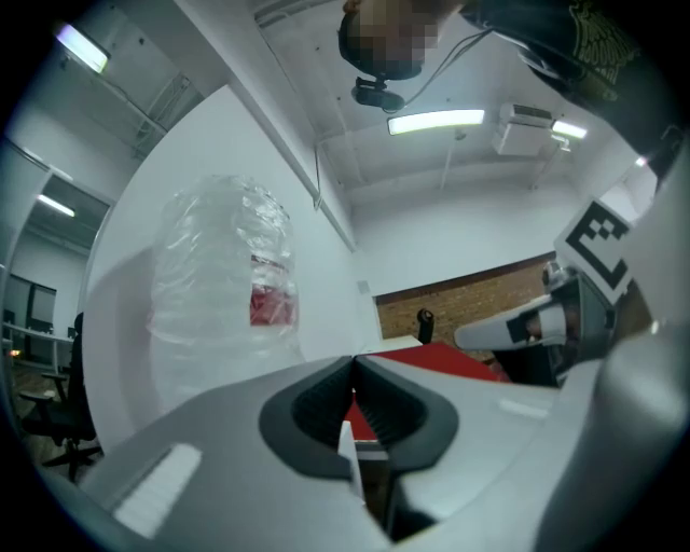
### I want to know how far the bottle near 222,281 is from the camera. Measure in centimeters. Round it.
17cm

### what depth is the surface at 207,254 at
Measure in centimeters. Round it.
17cm

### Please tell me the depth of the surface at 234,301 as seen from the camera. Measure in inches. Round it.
7in

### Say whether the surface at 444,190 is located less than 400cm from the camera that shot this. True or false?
true

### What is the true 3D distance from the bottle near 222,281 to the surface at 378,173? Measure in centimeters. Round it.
249cm

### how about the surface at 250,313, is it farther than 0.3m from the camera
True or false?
false

